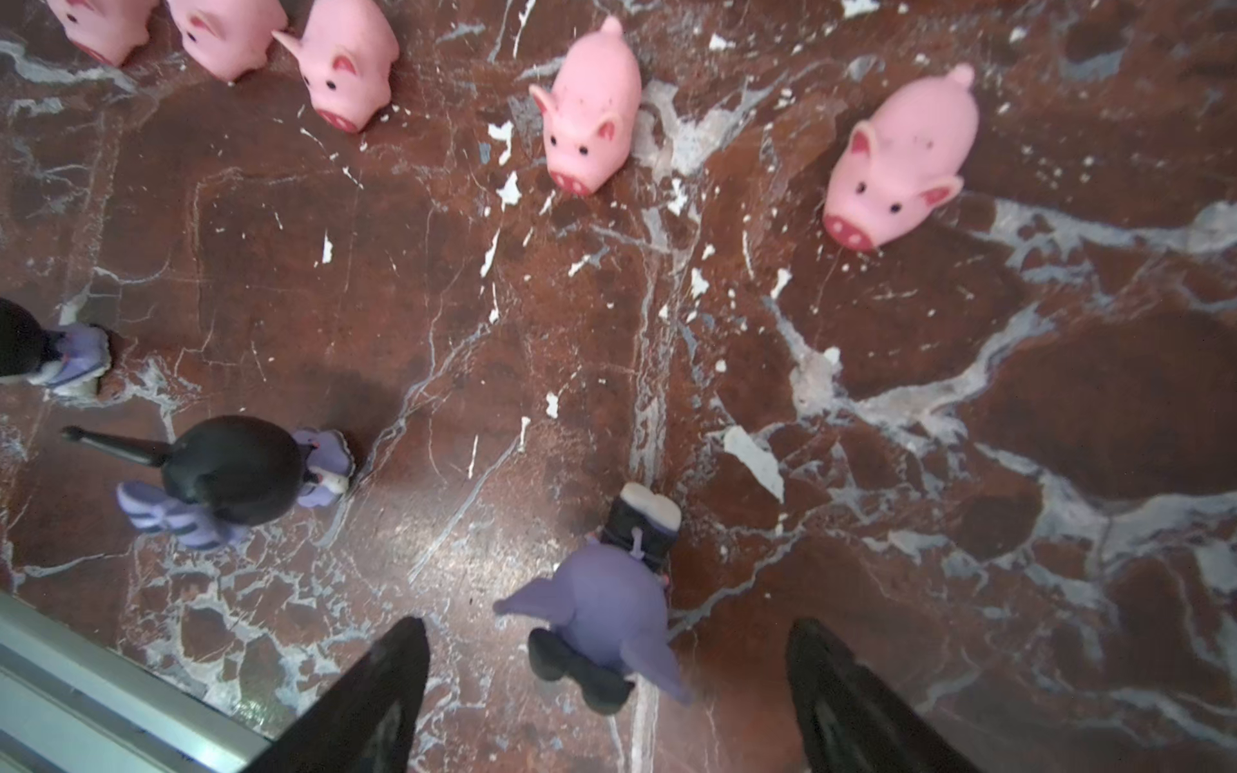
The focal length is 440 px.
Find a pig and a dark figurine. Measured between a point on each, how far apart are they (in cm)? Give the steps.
Pig: pixel (895, 178), depth ≈ 12.6 cm
Dark figurine: pixel (238, 471), depth ≈ 12.7 cm
Difference across the image ≈ 20.7 cm
Depth difference = 12.7 - 12.6 = 0.1 cm
Straight-line distance = √(difference across the image² + depth difference²) = √(20.7² + 0.1²) = 20.7 cm
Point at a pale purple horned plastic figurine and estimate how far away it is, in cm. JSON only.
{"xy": [599, 602], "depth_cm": 12.1}
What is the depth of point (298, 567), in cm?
17.5
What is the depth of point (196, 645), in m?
0.180
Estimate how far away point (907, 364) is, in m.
0.144
